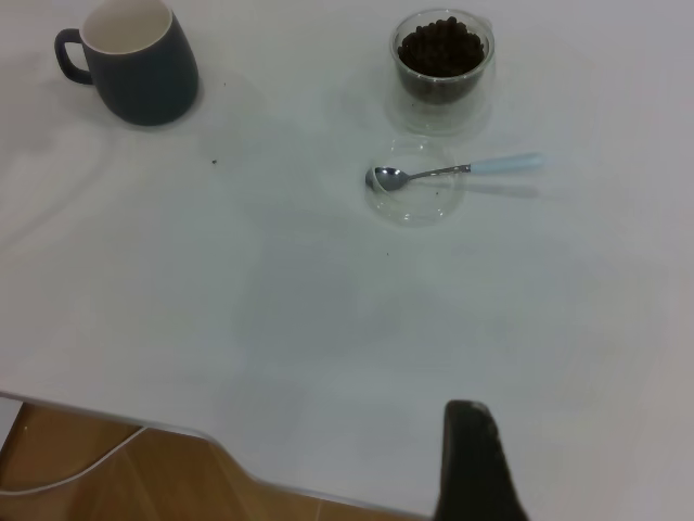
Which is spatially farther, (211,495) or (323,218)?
(211,495)

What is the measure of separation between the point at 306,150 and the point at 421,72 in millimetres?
124

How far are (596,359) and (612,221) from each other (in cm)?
12.7

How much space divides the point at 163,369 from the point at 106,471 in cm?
83.2

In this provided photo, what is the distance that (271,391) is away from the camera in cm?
49.6

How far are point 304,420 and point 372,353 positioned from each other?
7.3 centimetres

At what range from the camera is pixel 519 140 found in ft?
1.974

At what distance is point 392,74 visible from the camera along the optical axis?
649 millimetres

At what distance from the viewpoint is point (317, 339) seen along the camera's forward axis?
0.515 m

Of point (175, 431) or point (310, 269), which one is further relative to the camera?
point (310, 269)

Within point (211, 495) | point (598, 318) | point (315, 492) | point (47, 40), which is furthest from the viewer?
point (211, 495)

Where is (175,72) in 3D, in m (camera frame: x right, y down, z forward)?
(-0.147, -0.173, 0.589)

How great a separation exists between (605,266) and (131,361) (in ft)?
1.255

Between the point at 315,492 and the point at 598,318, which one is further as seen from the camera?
the point at 598,318

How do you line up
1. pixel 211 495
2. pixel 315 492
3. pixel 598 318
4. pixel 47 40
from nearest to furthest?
pixel 315 492 → pixel 598 318 → pixel 47 40 → pixel 211 495

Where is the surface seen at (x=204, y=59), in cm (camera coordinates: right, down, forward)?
(-13.9, -21.1, 67.3)

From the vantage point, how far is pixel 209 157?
0.610m

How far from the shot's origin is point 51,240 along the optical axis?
0.573m

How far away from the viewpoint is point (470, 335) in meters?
0.510

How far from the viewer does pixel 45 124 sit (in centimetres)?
64.0

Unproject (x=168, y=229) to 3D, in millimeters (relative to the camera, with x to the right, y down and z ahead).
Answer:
(-150, -32, 573)

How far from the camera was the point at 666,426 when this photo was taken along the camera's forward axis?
0.469 meters

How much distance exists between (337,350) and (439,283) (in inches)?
3.93
